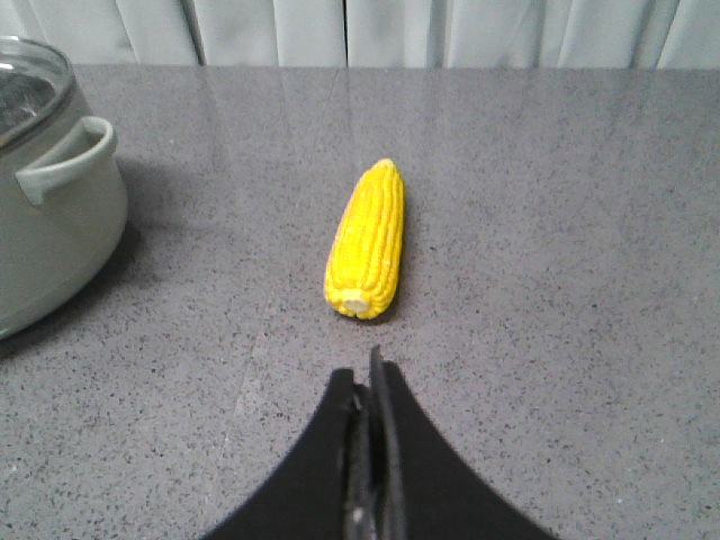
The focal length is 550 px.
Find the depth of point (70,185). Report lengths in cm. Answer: Close to 36.7 cm.
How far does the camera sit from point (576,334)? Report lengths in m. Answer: 0.380 m, roughly.
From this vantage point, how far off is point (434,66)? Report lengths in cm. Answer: 72.2 cm or so.
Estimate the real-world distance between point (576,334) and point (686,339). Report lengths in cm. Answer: Looks like 7.1 cm.
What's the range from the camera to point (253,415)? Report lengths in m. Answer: Point (253,415) sits about 0.341 m away.
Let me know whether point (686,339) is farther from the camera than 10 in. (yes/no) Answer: Yes
